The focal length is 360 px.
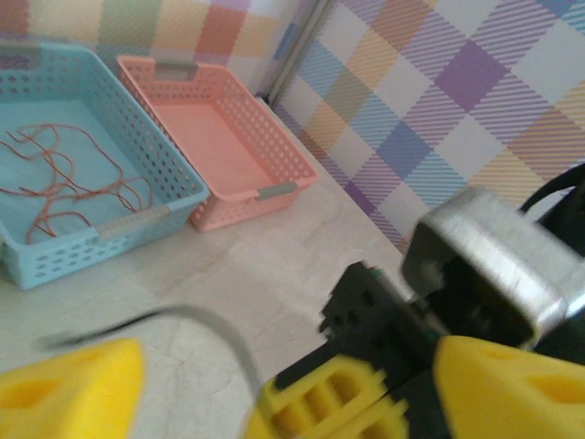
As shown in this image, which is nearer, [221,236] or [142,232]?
[142,232]

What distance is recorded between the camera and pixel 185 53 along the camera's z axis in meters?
0.645

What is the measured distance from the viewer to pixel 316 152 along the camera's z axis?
2.838 feet

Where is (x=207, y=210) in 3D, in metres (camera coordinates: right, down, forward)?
(-0.101, -0.013, 0.456)

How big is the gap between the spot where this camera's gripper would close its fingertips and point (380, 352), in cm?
5.6

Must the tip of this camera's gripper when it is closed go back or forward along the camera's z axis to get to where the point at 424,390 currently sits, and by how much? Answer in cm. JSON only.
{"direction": "forward", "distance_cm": 3.1}

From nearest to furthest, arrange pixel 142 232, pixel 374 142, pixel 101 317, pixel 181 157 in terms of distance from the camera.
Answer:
pixel 101 317, pixel 142 232, pixel 181 157, pixel 374 142

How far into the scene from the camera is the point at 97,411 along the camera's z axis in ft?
0.240

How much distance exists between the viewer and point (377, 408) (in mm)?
120

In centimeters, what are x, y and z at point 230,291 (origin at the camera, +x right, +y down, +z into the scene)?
(-7.2, 9.0, 45.7)

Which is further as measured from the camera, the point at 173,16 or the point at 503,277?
the point at 173,16

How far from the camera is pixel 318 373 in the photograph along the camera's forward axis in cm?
12.7

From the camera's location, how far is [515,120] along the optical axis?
59.4cm

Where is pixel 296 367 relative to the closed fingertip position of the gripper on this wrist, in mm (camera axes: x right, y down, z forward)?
(3, 17, 36)

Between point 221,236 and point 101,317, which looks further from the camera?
point 221,236

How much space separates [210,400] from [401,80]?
0.641 metres

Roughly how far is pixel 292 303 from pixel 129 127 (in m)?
0.327

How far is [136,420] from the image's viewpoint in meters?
0.320

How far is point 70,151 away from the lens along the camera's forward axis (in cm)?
46.9

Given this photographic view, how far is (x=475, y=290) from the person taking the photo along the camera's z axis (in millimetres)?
101

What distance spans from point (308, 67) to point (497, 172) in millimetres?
461

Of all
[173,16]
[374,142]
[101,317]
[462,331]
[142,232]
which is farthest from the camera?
[374,142]

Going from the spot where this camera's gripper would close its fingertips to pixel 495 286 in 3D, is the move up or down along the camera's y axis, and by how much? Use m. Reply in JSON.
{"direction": "up", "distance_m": 0.018}

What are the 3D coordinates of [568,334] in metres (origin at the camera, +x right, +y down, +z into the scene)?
(0.068, 0.027, 0.086)

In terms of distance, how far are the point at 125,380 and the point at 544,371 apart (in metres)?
0.091

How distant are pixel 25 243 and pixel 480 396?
427 millimetres
